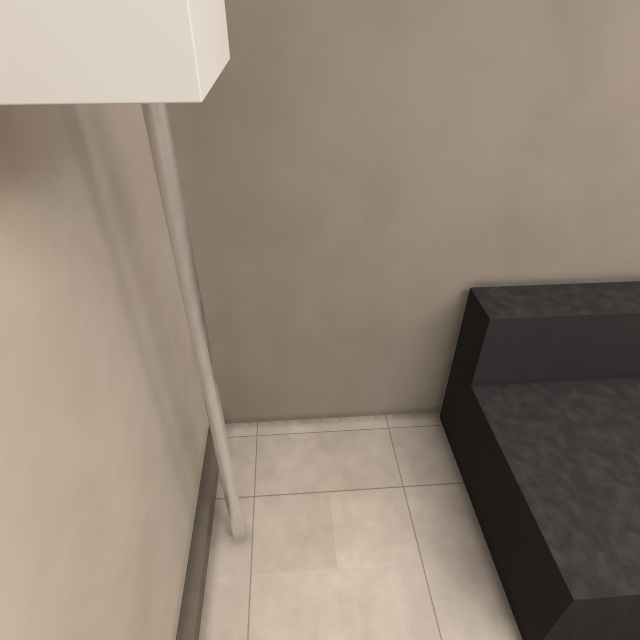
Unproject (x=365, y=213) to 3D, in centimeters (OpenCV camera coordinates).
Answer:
(15.3, -35.9, 152.5)

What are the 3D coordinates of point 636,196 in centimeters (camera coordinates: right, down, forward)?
(109.2, -42.6, 156.3)

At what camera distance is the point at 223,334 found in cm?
178.3

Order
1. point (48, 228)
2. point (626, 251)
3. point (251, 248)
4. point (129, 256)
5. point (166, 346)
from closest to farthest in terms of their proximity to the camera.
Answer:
point (48, 228), point (129, 256), point (166, 346), point (251, 248), point (626, 251)

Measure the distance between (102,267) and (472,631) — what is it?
1509mm

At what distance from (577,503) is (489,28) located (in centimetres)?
137.4

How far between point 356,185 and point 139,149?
0.654 m

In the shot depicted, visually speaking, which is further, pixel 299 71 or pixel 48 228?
pixel 299 71

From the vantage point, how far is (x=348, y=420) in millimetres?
2110

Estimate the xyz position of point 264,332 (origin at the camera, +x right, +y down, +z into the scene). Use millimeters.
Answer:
(-220, 49, 1792)

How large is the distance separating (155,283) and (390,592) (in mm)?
1253

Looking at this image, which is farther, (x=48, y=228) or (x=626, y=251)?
(x=626, y=251)

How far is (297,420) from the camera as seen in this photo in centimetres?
210.9

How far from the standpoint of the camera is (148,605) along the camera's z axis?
43.54 inches

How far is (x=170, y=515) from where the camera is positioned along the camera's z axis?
4.351ft

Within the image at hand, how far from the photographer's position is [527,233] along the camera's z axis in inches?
63.65

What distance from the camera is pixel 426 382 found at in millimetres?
2028

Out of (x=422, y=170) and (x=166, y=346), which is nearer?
(x=166, y=346)

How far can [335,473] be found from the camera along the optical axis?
188.1 cm

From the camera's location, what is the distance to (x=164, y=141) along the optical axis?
0.824m

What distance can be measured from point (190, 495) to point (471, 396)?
3.573 feet

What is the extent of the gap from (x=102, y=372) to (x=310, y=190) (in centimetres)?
86.8

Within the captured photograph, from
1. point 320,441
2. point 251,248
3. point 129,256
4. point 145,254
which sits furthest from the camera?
point 320,441
